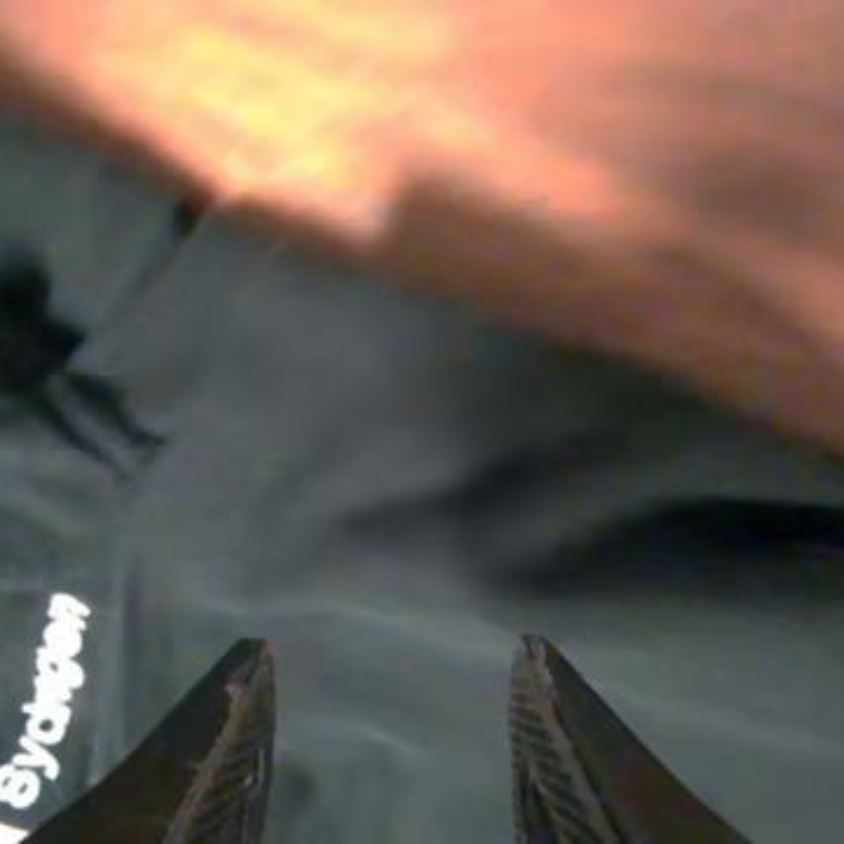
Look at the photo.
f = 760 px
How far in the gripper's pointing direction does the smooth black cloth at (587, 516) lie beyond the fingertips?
0.074 meters in the pointing direction.
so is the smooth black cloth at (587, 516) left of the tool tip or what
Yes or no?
No.
